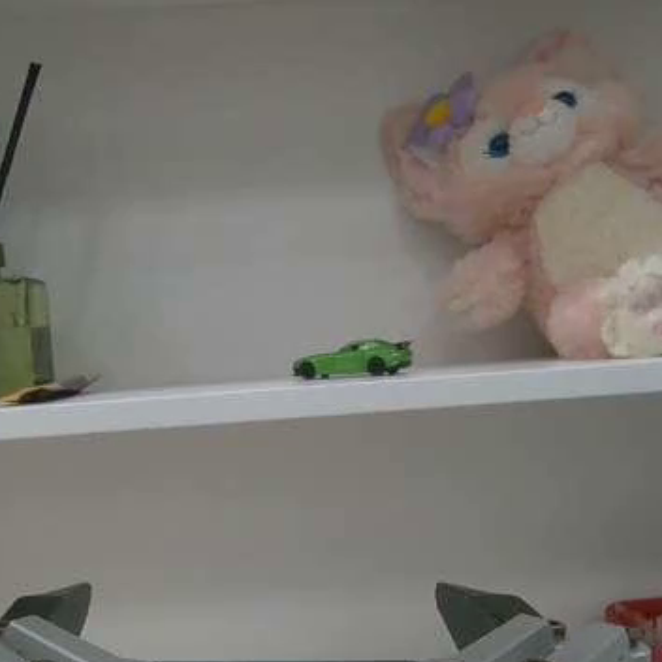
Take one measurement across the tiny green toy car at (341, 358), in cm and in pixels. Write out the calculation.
True size ~ 7.8 cm
Opposite edges: (295, 361), (410, 355)
Apparent size = sqrt((410 - 295)**2 + (361 - 355)**2) = 115 px
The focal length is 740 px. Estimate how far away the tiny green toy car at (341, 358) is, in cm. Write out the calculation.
Depth = focal length * true size / apparent size = 740 * 7.8 / 115 = 50.2 cm
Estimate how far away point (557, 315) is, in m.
0.536
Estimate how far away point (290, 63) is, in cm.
63.8
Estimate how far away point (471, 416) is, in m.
0.669
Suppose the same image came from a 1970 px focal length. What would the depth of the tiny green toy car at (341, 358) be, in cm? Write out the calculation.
Depth = focal length * true size / apparent size = 1970 * 7.8 / 115 = 133.6 cm
